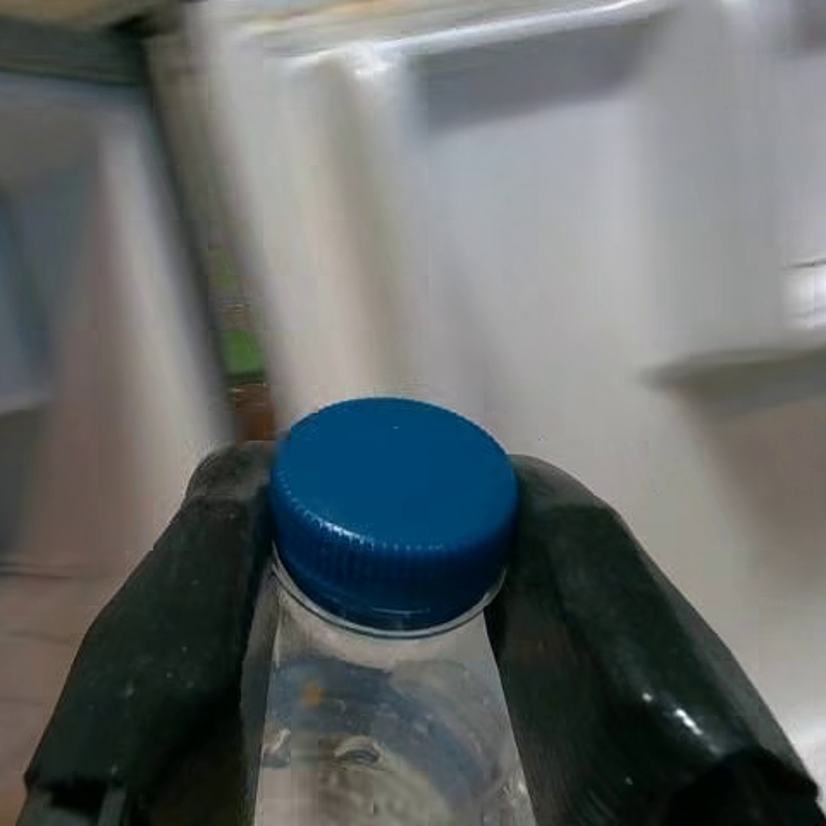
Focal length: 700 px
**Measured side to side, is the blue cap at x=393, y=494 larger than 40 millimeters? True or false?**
False

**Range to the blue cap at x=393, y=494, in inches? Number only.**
3.0

